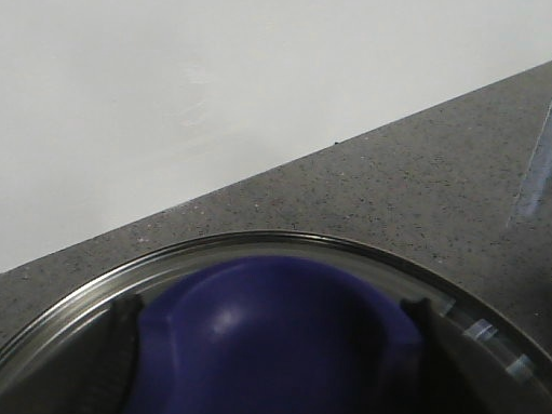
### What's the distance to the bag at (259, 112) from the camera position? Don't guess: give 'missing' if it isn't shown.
missing

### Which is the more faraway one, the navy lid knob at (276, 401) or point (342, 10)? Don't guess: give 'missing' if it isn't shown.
Point (342, 10)

